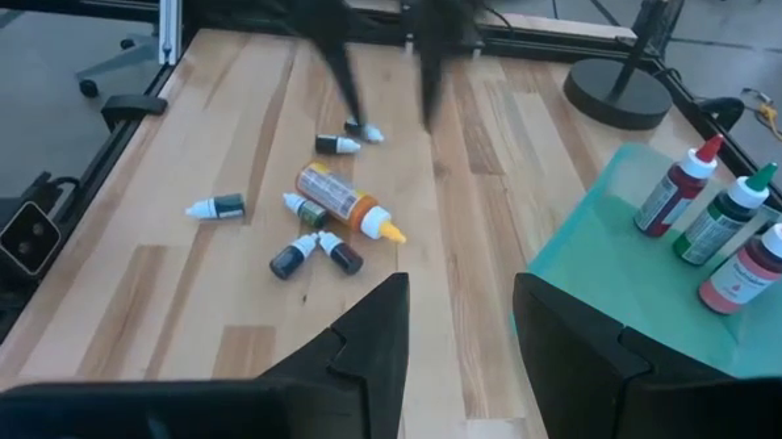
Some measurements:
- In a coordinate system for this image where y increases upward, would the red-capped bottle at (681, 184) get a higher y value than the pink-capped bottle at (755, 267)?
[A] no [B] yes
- B
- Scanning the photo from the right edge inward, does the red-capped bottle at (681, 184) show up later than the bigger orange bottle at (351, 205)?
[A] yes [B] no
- B
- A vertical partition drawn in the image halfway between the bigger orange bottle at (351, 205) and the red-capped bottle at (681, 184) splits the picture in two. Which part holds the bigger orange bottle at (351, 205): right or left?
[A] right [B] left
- B
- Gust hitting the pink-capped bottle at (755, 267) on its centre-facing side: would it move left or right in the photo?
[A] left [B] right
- B
